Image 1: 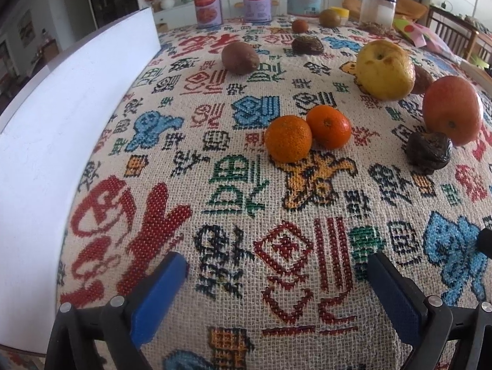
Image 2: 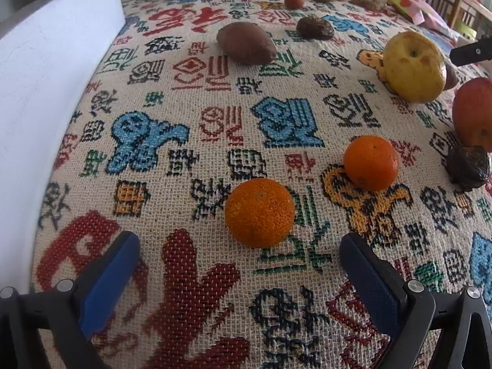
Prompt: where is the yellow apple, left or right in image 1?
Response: right

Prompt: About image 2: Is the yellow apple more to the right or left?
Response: right

